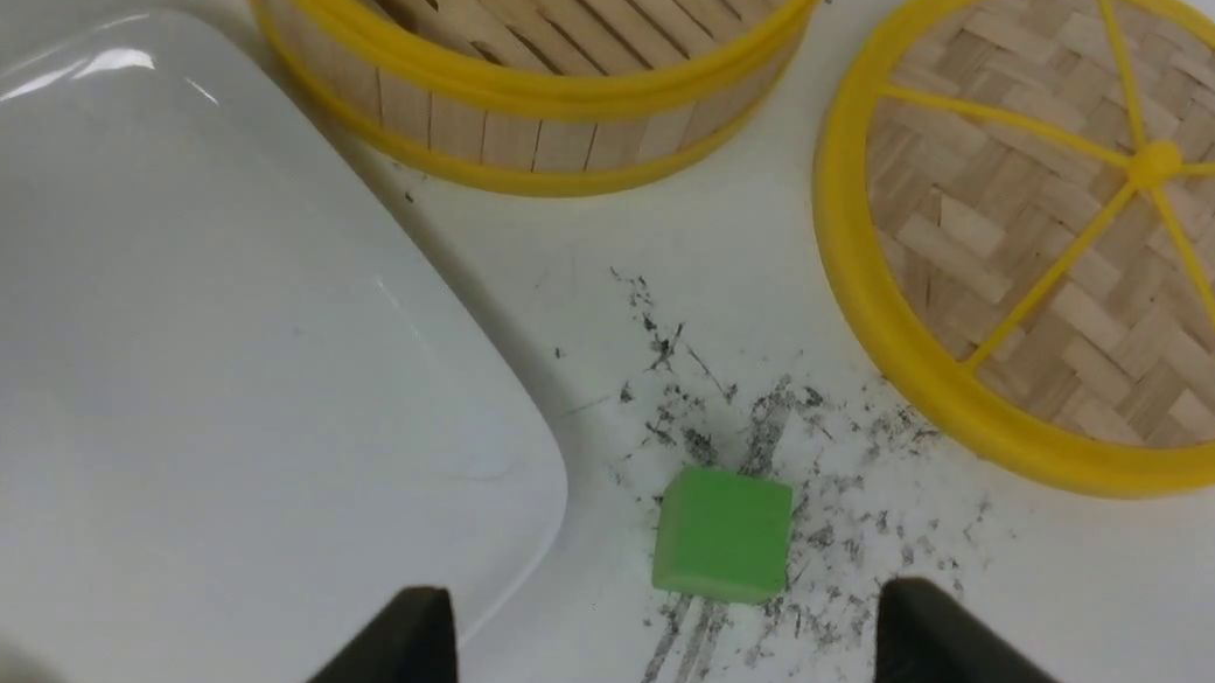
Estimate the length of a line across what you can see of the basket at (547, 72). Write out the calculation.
Physical size ≈ 17.3 cm
Edges: (294, 72), (781, 72)
Size in the image = 781 − 294 = 487 px
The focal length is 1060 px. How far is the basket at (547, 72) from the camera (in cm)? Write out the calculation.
Distance = focal length × physical size / size in the image = 1060 × 17.3 / 487 = 37.7 cm
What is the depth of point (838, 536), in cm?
37.0
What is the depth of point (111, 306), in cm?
35.0
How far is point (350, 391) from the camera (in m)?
0.353
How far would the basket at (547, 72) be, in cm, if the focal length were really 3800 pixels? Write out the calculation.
Distance = focal length × physical size / size in the image = 3800 × 17.3 / 487 = 135.0 cm
